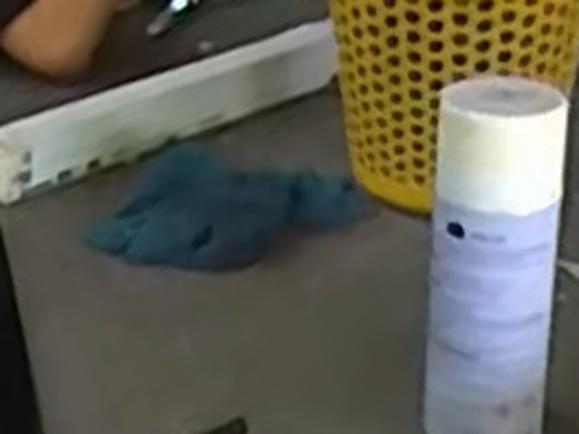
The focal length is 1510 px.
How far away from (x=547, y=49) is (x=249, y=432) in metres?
0.41

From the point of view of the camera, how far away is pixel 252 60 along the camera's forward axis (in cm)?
141.4

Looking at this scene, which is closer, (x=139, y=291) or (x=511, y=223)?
(x=511, y=223)

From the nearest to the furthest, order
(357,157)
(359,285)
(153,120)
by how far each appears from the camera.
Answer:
(359,285), (357,157), (153,120)

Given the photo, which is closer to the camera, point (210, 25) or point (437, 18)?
point (437, 18)

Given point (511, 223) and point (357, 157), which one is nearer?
point (511, 223)

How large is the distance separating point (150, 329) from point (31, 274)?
0.404ft

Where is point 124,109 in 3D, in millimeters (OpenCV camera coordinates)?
(-143, -94, 1307)

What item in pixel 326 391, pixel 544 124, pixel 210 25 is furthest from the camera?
pixel 210 25

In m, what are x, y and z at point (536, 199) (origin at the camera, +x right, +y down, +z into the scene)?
(0.131, -0.010, 0.823)

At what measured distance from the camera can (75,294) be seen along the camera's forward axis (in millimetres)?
1105

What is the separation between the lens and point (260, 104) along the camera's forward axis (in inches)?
54.71

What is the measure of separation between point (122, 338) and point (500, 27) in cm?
35.2

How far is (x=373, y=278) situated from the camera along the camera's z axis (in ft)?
3.51

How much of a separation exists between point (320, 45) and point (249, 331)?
17.81 inches

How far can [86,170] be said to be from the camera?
4.206 ft

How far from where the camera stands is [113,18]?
1.61 metres

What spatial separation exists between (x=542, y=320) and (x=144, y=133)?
0.54 m

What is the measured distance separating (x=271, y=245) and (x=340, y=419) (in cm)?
24.6

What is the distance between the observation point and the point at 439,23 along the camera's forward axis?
109.8 cm

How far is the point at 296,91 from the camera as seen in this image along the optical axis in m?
1.41

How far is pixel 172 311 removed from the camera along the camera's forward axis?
1.07 meters

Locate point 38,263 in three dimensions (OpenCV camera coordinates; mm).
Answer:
(-185, 34, 1106)
